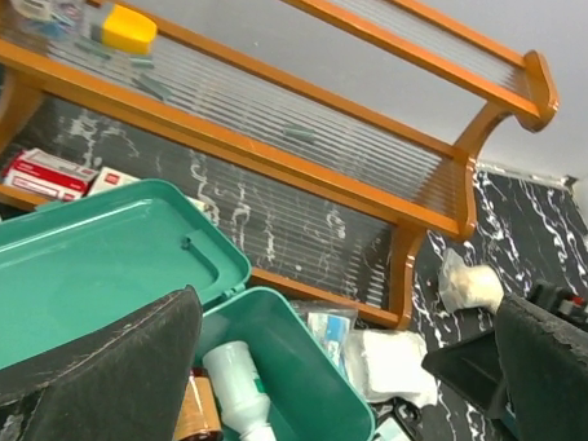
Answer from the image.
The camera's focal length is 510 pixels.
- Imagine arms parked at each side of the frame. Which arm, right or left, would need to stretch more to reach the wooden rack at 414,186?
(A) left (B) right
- A
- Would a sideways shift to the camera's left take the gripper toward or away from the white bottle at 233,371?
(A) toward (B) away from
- A
